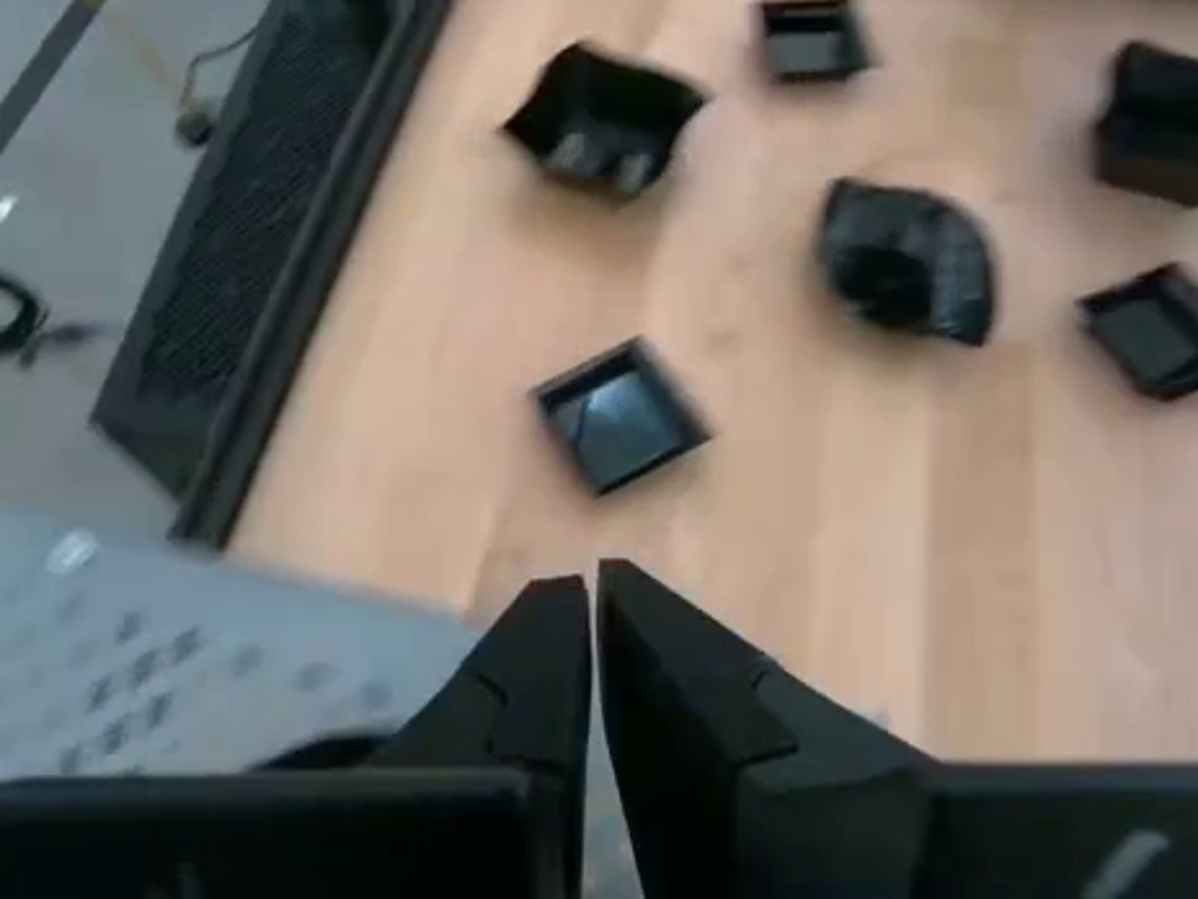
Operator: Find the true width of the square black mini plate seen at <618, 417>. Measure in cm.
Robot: 6 centimeters
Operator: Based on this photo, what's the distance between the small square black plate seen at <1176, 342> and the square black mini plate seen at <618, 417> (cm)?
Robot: 27 centimeters
